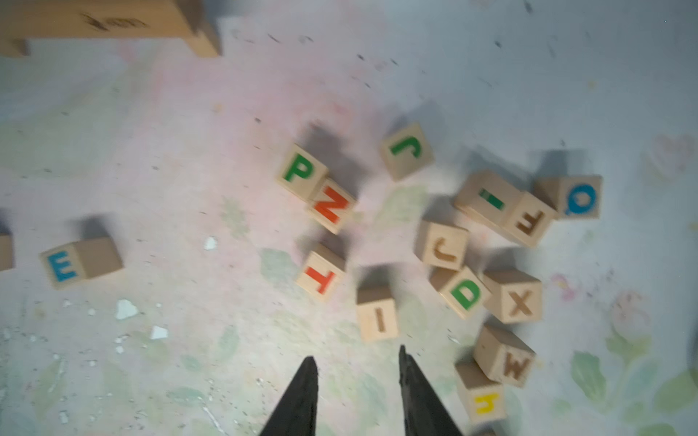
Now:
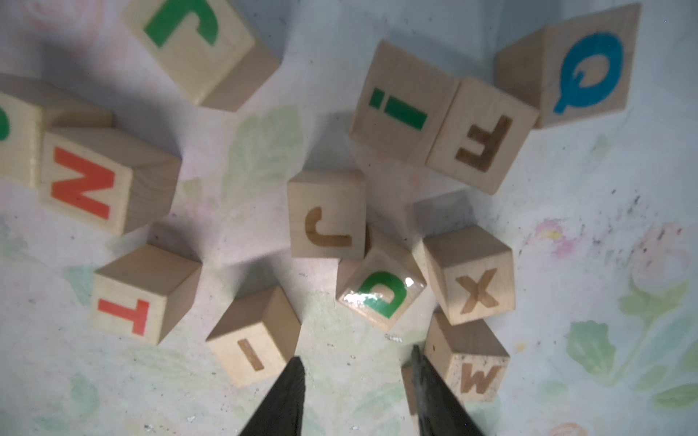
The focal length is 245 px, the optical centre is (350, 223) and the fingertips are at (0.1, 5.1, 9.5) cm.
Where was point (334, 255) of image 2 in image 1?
[445, 265]
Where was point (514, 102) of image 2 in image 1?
[546, 206]
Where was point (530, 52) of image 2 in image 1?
[552, 185]
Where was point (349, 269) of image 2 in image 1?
[449, 276]
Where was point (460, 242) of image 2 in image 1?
[508, 274]
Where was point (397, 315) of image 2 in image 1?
[472, 309]
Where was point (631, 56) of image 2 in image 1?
[600, 196]
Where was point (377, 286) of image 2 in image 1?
[463, 288]
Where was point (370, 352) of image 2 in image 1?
[435, 348]
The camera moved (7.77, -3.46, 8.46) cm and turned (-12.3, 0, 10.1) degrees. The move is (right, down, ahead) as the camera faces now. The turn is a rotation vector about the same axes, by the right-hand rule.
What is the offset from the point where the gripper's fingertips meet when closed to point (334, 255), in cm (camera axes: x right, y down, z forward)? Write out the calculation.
Match in image 1: (445, 265)
Lens distortion: small
Without the rotation = (445, 265) rotated by (12.3, 0, -10.1) degrees = (446, 195)
Disparity in x = 446 - 334 = 112 px
Pixels from centre = 446 - 350 = 96 px
Depth = (focal length × move right - pixels from centre × move ahead) / disparity = (245 × 7.77 - 96 × 8.46) / 112 = (1903.65 - 812.16) / 112 = 1091.49 / 112 = 9.7 cm
Right of the camera = (x - centre x) × depth / focal length = (334 - 350) × 9.7 / 245 = -0.6 cm
Down from the camera = (y - centre y) × depth / focal length = (255 - 223) × 9.7 / 245 = 1.3 cm
From the fingertips = (right, down, depth) - fingertips = (-0.6, 1.3, 9.7) - (0.1, 5.1, 9.5) = (-0.7, -3.8, 0.2) cm
Between the fingers? no
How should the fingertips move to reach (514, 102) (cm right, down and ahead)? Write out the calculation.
Match in image 1: (546, 206)
Lens distortion: small, but non-square pixels can throw off triangulation
Depth ≈ 8.2 cm
Right of the camera ≈ 5.5 cm
Down from the camera ≈ -3.8 cm
From the fingertips = (right, down, depth) - fingertips = (5.5, -3.8, 8.2) - (0.1, 5.1, 9.5) = (5.4, -8.9, -1.3) cm
Between the fingers? no
